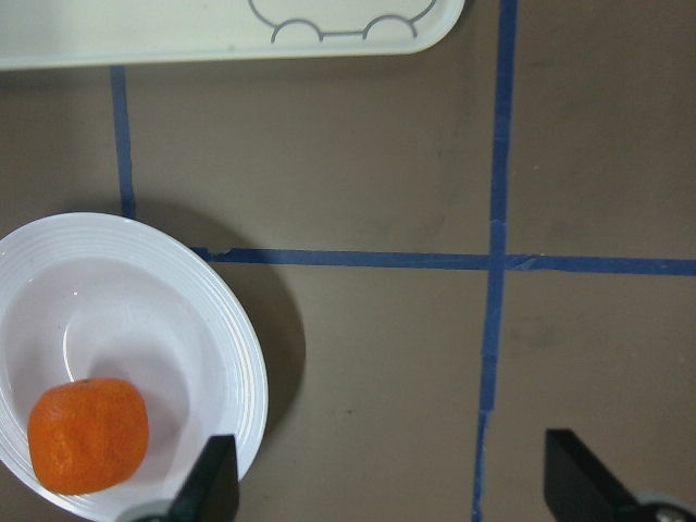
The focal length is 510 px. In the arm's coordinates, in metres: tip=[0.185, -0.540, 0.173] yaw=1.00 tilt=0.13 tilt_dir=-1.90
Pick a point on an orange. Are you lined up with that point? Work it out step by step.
Orange: at (88, 424)
Where the gripper would land: (403, 309)
Offset right in the image ≈ -0.195 m
Offset up in the image ≈ -0.062 m
Image right, in the arm's axes = (cos(yaw), sin(yaw)) = (cos(1.00), sin(1.00)) = (0.540, 0.841)
Image up, in the arm's axes = (-sin(yaw), cos(yaw)) = (-0.841, 0.540)
Move = offset right × image right + offset up × image up = -0.195 × (0.540, 0.841) + (-0.062) × (-0.841, 0.540) = (-0.053, -0.197) m
New position = tip + move = (0.185, -0.540) + (-0.053, -0.197) = (0.132, -0.737) m
Length of the move = √((-0.053)² + (-0.197)²) = 0.204 m
Lined up (within 0.02 m)? 0.204 ≥ 0.02, so no
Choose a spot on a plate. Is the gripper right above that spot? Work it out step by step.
Plate: at (107, 298)
Where the gripper would land: (403, 309)
Offset right in the image ≈ -0.201 m
Offset up in the image ≈ 0.010 m
Image right, in the arm's axes = (cos(yaw), sin(yaw)) = (cos(1.00), sin(1.00)) = (0.540, 0.841)
Image up, in the arm's axes = (-sin(yaw), cos(yaw)) = (-0.841, 0.540)
Move = offset right × image right + offset up × image up = -0.201 × (0.540, 0.841) + 0.010 × (-0.841, 0.540) = (-0.117, -0.164) m
New position = tip + move = (0.185, -0.540) + (-0.117, -0.164) = (0.068, -0.704) m
Length of the move = √((-0.117)² + (-0.164)²) = 0.201 m
Lined up (within 0.02 m)? 0.201 ≥ 0.02, so no
